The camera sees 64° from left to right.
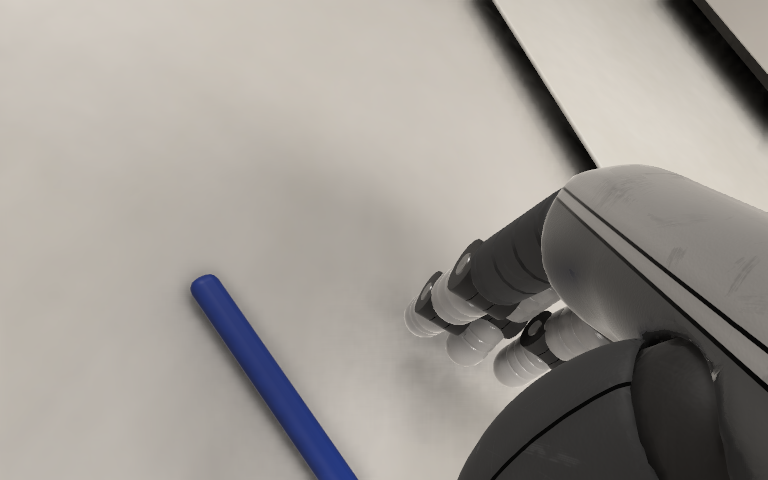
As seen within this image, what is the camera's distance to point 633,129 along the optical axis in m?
0.527

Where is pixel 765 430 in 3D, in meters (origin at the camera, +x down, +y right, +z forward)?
(0.024, 0.048, 0.078)

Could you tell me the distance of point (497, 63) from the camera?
1.714ft

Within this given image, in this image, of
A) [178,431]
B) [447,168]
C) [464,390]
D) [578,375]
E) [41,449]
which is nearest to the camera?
[578,375]

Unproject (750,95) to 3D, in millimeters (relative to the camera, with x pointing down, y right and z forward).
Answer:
(-179, 455, 767)

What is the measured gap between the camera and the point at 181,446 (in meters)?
0.224

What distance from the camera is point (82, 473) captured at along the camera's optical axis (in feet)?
0.668

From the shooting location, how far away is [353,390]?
10.75 inches

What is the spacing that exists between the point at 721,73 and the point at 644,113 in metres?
0.281

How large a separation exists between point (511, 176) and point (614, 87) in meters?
0.195

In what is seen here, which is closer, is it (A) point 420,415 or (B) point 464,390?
(A) point 420,415

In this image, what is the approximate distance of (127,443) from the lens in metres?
0.215

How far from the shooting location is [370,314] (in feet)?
0.990

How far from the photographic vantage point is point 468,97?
1.530ft

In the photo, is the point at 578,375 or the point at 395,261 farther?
the point at 395,261

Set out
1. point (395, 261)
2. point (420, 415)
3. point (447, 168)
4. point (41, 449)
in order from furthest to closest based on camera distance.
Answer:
point (447, 168) → point (395, 261) → point (420, 415) → point (41, 449)

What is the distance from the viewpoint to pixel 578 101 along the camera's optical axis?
50.3 cm

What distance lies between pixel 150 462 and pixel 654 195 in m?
0.185

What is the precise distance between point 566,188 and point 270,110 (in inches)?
8.79

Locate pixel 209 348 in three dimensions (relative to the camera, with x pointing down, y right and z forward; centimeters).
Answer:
(4.4, -7.1, 25.0)

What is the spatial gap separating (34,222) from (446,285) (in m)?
0.163

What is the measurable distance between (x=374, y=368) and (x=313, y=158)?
12.5cm

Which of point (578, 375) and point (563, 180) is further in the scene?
point (563, 180)
